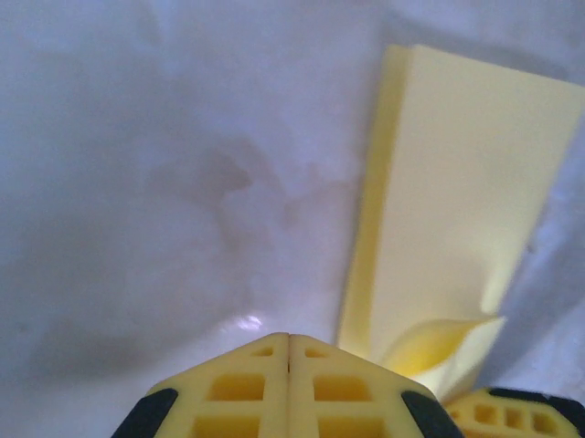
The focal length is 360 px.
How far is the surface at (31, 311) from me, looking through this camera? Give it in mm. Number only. 74
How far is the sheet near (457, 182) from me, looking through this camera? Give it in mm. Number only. 130
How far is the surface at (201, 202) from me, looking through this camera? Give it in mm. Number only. 84
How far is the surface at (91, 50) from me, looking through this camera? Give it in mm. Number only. 65
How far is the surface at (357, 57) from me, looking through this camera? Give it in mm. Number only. 93
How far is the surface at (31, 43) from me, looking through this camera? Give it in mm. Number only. 60
